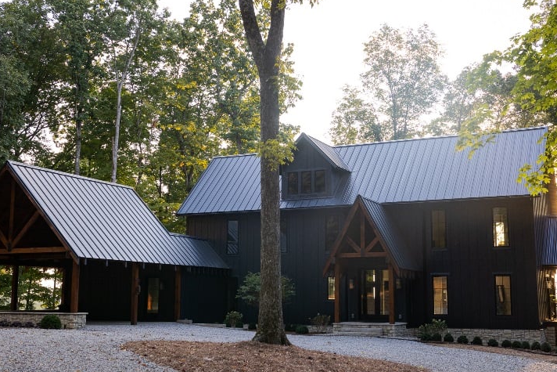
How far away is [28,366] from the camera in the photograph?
33.4 feet

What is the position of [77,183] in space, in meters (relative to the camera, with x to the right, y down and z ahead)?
(-6.95, -0.08, 22.38)

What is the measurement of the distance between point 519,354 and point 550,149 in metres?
9.01

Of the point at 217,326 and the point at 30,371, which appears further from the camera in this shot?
the point at 217,326

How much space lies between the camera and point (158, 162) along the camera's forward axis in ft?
115

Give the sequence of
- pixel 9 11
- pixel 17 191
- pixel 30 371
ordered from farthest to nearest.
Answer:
pixel 9 11
pixel 17 191
pixel 30 371

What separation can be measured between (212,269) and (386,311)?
7374 mm

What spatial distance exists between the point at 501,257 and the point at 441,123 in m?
17.5

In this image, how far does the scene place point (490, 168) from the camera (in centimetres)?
2411

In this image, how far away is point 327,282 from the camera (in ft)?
83.1

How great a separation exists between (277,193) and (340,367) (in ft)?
14.7

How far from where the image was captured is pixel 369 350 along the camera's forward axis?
54.1 feet

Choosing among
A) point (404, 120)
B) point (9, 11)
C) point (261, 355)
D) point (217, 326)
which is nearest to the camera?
point (261, 355)

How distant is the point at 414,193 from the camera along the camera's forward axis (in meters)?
24.5

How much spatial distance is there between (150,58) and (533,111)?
1090 inches

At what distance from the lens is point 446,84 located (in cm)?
4000

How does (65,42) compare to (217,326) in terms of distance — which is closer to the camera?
(217,326)

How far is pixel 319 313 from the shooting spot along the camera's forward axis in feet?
82.7

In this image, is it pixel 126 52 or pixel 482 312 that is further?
pixel 126 52

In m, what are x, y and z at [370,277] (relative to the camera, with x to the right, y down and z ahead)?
(3.55, 3.54, 24.65)

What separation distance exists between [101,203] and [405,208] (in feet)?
37.4

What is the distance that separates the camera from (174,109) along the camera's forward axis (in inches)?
1435

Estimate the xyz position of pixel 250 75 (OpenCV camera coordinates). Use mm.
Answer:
(-1595, -6357, 36830)
